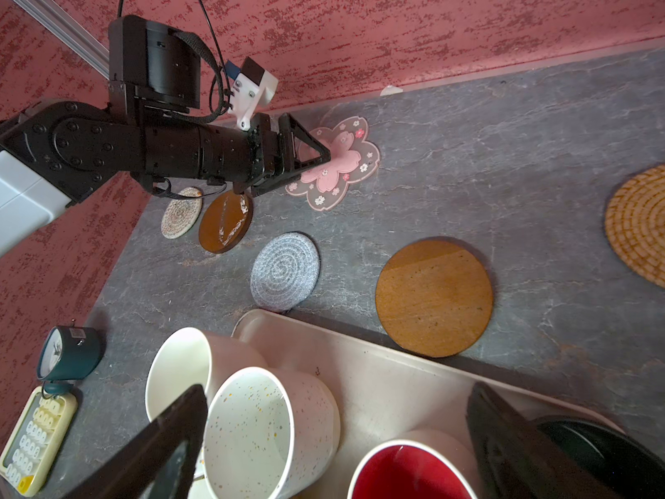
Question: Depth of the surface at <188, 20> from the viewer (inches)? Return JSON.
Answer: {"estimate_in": 17.7}

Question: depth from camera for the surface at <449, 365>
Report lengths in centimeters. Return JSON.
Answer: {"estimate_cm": 25.7}

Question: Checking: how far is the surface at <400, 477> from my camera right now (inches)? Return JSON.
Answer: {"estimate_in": 9.1}

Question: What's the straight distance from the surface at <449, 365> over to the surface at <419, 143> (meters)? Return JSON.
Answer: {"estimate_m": 0.251}

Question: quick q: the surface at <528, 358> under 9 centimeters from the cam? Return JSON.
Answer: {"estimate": false}

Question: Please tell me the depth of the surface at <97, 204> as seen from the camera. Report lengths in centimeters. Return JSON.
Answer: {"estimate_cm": 61.2}

